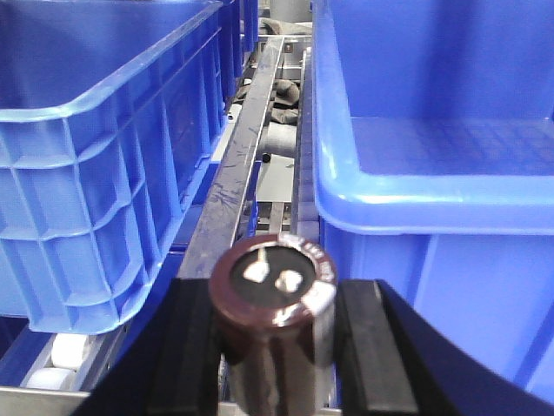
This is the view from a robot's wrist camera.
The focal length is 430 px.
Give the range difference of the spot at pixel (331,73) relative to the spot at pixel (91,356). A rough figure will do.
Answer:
approx. -74 millimeters
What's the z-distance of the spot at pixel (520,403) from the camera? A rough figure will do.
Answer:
approx. 66 millimeters
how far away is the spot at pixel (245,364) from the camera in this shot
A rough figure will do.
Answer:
approx. 94 millimeters
